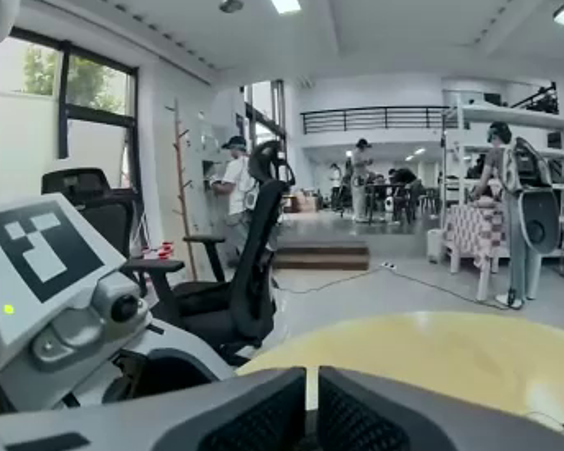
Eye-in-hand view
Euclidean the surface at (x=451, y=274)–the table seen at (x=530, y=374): 253 centimetres
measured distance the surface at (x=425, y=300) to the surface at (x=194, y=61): 386 centimetres
